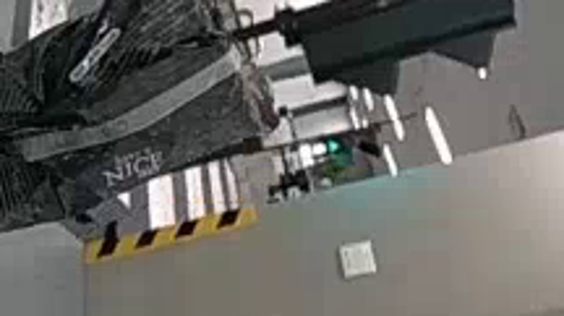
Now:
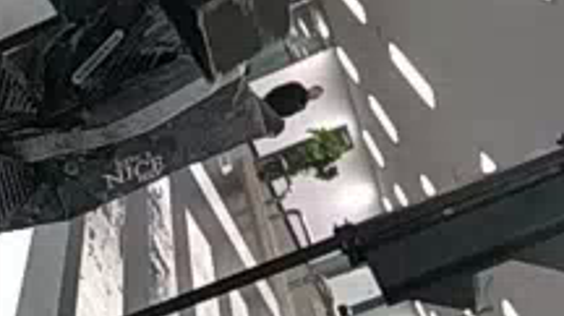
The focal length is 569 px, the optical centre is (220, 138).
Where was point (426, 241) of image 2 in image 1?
[358, 30]
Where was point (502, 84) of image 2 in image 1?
out of view
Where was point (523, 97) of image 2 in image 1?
out of view
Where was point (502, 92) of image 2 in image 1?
out of view
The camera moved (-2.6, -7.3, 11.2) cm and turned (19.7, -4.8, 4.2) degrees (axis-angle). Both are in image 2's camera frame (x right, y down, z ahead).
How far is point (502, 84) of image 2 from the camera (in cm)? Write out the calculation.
In image 1: out of view, so can't triangulate
Depth by eye ≈ 436.6 cm
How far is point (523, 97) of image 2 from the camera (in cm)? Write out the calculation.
In image 1: out of view, so can't triangulate
Depth by eye ≈ 407.2 cm
